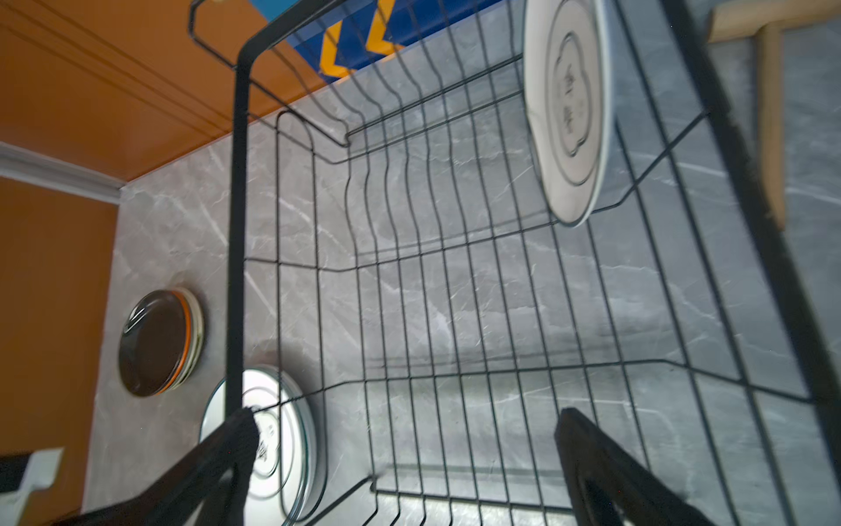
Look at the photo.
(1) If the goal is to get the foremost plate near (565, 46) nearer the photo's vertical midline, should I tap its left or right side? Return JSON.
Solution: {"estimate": "right"}
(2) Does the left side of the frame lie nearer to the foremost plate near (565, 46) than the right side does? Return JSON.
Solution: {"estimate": "no"}
